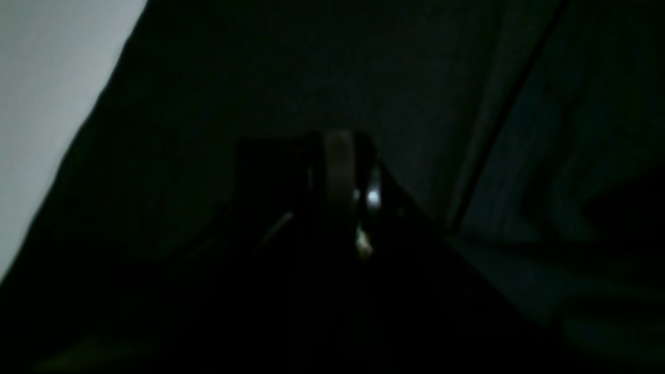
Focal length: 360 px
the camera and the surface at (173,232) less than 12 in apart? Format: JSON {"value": true}
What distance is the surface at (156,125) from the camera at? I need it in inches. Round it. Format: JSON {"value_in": 8}
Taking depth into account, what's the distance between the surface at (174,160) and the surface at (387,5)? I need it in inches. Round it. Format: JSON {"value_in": 6}
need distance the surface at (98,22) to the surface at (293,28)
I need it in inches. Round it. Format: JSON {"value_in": 5}
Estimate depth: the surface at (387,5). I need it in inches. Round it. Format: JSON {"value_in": 8}
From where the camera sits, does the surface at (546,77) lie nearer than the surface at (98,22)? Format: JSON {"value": true}
